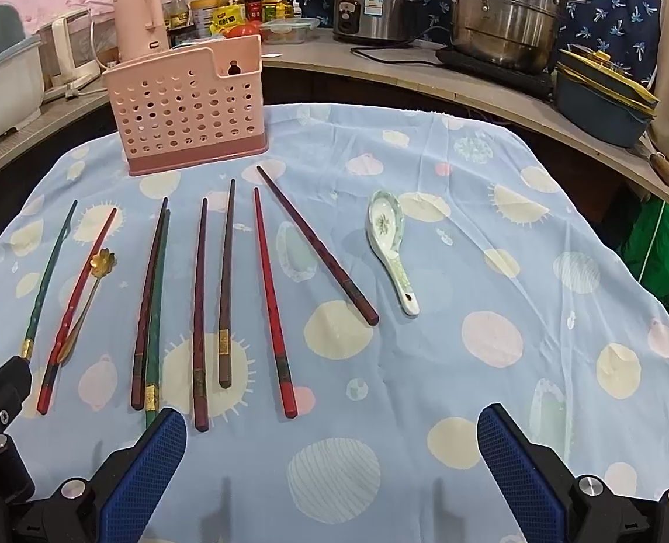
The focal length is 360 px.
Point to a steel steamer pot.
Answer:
(508, 7)

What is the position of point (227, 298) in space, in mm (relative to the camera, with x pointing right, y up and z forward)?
(-78, -18, 256)

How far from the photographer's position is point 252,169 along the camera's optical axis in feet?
1.27

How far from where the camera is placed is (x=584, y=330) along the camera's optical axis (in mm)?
234

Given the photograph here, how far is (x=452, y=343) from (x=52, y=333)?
1.027 ft

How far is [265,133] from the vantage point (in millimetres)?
456

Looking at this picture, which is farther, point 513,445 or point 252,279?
point 252,279

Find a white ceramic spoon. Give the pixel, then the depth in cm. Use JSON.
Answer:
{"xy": [391, 249], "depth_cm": 29.5}

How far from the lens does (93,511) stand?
5.4cm

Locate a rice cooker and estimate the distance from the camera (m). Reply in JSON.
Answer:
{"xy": [376, 4], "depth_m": 0.787}

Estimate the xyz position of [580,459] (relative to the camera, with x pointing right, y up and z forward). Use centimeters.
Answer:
(15.5, -11.2, 16.4)

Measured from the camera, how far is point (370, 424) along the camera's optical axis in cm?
19.2

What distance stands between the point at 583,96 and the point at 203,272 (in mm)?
725

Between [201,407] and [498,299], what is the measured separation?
222mm

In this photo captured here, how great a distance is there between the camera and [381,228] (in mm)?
303

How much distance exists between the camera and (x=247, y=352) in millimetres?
227

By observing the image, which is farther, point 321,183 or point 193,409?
point 321,183

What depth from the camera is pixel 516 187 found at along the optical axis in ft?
1.22

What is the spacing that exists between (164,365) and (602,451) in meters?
0.30

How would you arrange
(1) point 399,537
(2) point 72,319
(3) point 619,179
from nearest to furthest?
(1) point 399,537, (2) point 72,319, (3) point 619,179
